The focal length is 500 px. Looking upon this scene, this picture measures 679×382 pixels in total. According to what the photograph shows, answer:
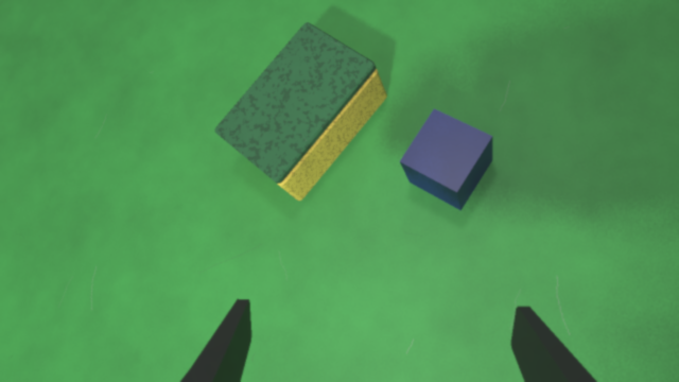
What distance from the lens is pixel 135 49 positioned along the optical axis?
0.39 m

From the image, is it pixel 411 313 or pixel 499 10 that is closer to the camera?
pixel 411 313

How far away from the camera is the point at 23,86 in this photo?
1.356ft

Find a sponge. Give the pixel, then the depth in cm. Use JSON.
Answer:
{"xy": [303, 109], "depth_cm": 28.4}

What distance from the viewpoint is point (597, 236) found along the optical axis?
25.8cm

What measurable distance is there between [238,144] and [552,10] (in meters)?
0.20

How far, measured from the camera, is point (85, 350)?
32.1cm

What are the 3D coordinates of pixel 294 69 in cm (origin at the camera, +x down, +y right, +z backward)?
(-7.1, -2.6, -29.4)

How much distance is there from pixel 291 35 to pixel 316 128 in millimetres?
107

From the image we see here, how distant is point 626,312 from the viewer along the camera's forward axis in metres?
0.24

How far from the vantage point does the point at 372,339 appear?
0.27 meters

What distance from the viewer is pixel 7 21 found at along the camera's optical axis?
1.460 ft

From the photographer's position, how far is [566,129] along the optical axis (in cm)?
27.9

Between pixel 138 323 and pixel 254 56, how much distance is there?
0.19 metres

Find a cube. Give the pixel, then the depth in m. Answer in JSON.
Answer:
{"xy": [448, 158], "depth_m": 0.257}

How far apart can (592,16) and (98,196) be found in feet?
1.12

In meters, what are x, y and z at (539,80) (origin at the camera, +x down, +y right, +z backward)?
(-0.064, 0.116, -0.292)

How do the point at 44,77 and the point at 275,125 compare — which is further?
the point at 44,77

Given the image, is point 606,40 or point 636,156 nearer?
point 636,156
